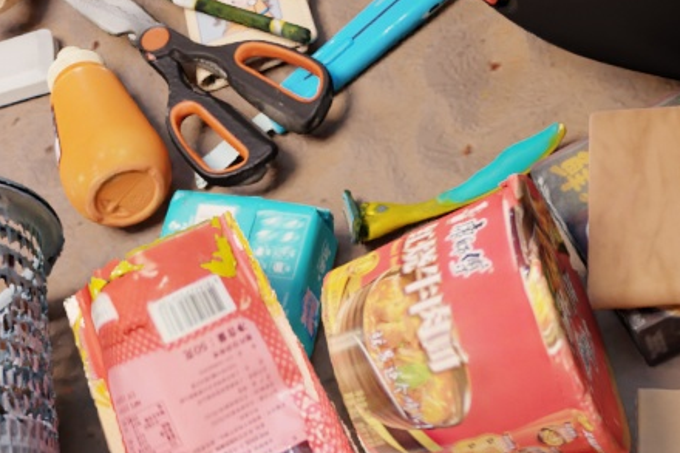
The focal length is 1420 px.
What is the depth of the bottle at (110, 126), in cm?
89.1
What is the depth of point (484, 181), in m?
0.78
